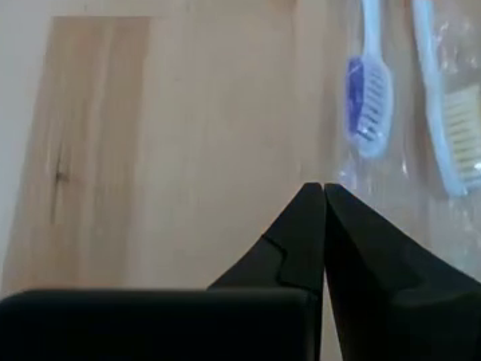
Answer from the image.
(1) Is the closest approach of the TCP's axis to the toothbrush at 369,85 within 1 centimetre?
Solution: No.
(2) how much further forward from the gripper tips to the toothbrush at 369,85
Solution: About 4.3 centimetres.
